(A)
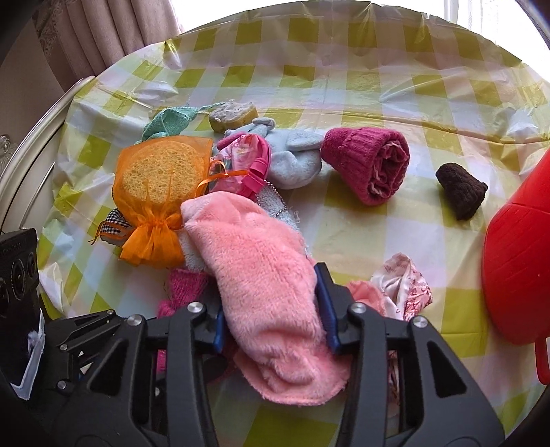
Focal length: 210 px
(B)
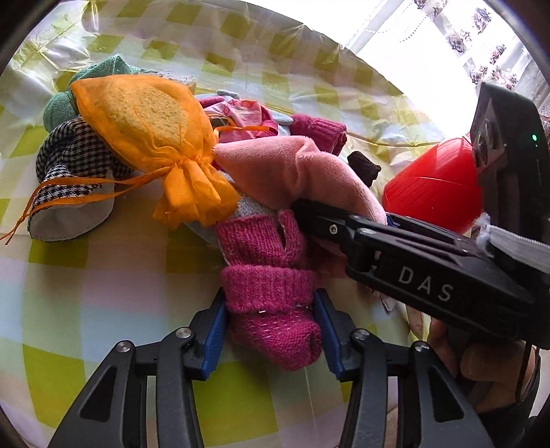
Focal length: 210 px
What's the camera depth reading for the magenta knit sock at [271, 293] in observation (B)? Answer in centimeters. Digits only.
9.9
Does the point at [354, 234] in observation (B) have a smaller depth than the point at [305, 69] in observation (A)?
yep
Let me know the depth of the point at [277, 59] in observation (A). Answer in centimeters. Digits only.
31.3
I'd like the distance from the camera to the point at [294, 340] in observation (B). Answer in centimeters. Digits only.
9.2
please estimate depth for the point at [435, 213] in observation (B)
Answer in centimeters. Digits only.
20.3
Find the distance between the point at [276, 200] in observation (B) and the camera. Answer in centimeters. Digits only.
11.8
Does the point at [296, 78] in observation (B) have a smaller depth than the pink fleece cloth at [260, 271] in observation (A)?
nope
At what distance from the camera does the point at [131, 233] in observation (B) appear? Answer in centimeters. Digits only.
11.8
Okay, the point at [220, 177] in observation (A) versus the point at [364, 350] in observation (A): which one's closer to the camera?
point at [364, 350] in observation (A)
